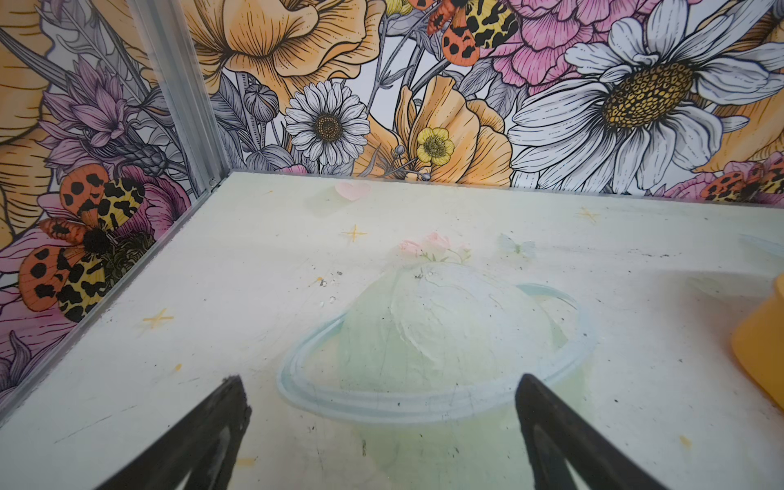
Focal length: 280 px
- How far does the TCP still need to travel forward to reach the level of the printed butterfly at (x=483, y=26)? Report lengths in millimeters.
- Around 363 mm to go.
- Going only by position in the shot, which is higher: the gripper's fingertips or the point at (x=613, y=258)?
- The point at (x=613, y=258) is higher in the shot.
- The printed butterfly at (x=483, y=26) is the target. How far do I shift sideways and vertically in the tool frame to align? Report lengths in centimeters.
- Move 13.2 cm to the right and 15.6 cm up.
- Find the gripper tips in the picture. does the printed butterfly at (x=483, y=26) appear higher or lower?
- The printed butterfly at (x=483, y=26) is higher in the picture.
